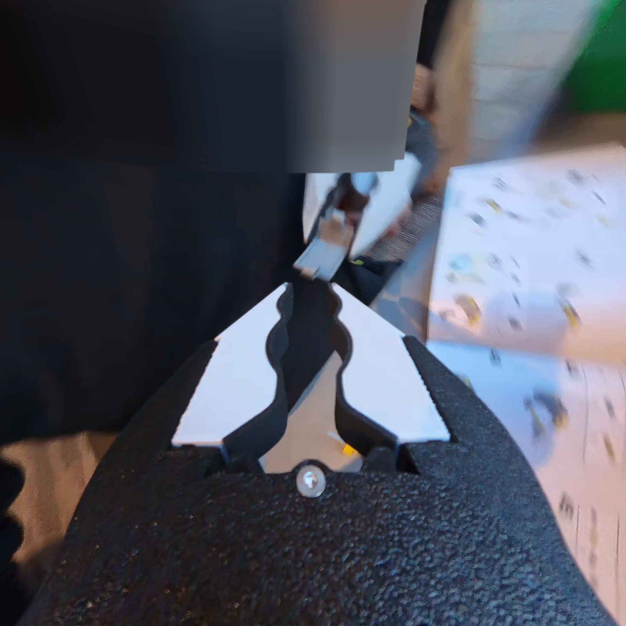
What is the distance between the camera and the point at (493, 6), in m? about 1.132 metres
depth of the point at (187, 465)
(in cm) about 5.8 centimetres
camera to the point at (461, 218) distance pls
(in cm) about 24.9 centimetres
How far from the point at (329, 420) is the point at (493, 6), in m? about 1.840 metres
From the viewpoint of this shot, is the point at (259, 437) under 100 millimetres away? yes
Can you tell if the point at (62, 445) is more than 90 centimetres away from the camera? yes
